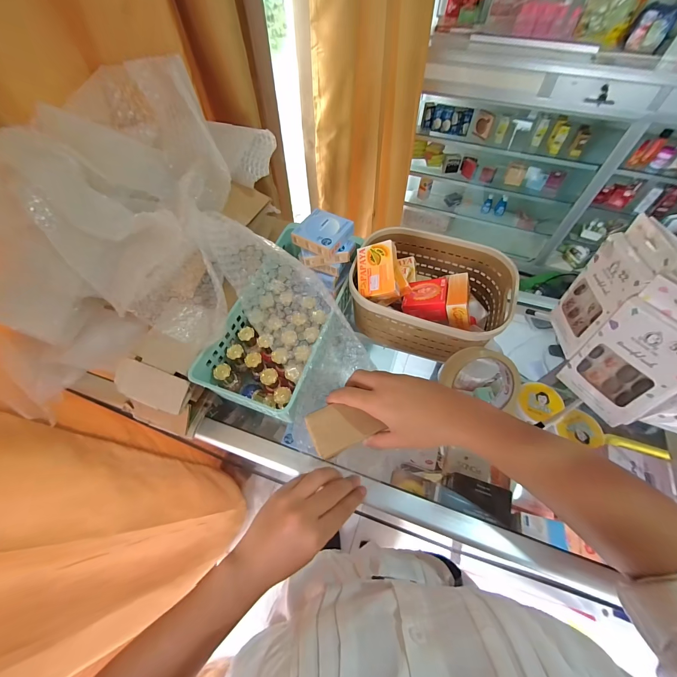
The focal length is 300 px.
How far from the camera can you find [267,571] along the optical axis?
0.992 feet

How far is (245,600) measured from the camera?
29.8cm

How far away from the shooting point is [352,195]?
1094 mm

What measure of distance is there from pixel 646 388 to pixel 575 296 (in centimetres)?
12.1

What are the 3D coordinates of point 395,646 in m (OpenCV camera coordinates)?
(0.040, 0.217, 0.210)

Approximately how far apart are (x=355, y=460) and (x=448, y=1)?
1.95 metres

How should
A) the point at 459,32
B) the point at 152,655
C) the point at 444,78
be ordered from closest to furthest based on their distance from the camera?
the point at 152,655 < the point at 459,32 < the point at 444,78

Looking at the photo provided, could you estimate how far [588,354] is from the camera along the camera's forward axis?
0.30m

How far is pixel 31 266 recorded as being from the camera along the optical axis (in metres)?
0.39

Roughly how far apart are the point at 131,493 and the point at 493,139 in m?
1.89

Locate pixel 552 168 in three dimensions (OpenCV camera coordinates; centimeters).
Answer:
(100.9, -80.3, 140.9)

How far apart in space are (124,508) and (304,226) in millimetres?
686

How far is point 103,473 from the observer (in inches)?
22.73

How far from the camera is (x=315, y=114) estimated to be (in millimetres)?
836

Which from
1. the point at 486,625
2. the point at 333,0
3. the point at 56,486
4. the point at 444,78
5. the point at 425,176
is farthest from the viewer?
the point at 425,176

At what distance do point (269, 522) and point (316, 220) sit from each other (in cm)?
37.5

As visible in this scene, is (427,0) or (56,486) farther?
(427,0)

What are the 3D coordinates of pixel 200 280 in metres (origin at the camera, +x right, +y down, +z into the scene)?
(-0.186, -0.078, 0.404)

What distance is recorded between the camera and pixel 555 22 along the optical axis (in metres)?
1.15

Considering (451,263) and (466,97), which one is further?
(466,97)

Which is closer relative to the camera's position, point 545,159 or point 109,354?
point 109,354

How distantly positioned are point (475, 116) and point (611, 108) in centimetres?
50.3

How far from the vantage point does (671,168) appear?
1291 millimetres
